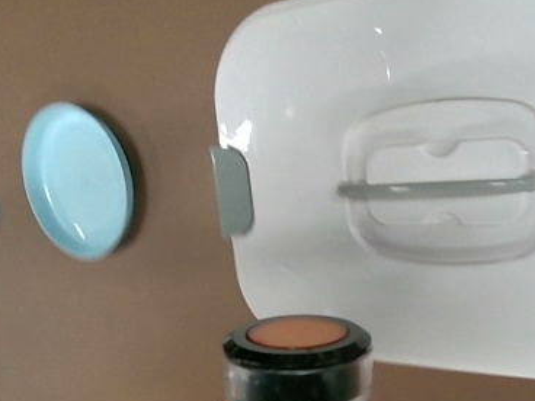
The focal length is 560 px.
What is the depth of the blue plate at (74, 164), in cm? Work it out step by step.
Physical size ≈ 19.1 cm
Opposite edges: (58, 103), (97, 257)
Size in the image = √((97 - 58)² + (257 - 103)²) = 159 px
Distance from the camera = focal length · physical size / size in the image = 560 · 19.1 / 159 = 67.3 cm
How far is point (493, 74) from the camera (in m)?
0.31
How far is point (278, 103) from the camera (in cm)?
37.1
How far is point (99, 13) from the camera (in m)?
0.62
